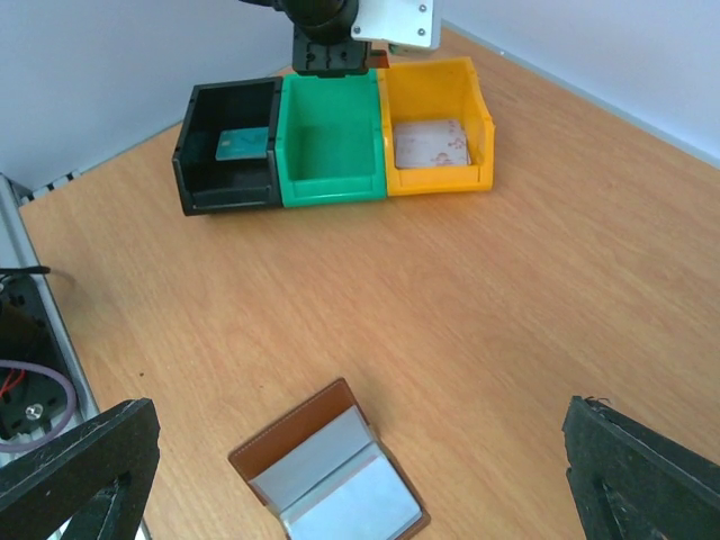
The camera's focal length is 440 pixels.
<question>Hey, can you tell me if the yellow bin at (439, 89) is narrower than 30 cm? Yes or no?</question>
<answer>yes</answer>
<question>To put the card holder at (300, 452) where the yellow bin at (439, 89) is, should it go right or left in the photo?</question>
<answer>right</answer>
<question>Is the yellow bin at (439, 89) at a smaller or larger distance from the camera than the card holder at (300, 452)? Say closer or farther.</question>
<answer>farther</answer>
